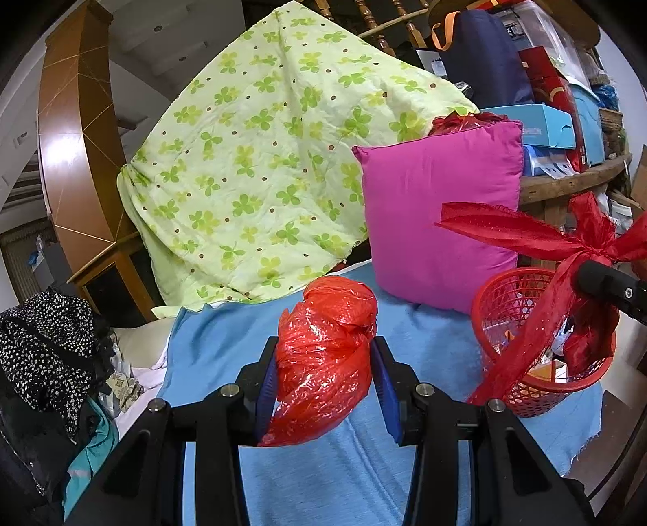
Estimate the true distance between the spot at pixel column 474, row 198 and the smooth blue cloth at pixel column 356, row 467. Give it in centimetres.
45.1cm.
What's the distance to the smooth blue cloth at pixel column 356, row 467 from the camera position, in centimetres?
26.1cm.
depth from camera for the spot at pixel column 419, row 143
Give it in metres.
0.433m.
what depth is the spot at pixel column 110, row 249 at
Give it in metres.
0.795m.
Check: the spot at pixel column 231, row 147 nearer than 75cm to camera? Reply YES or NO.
NO.
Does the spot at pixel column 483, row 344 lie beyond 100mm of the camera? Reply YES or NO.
YES.
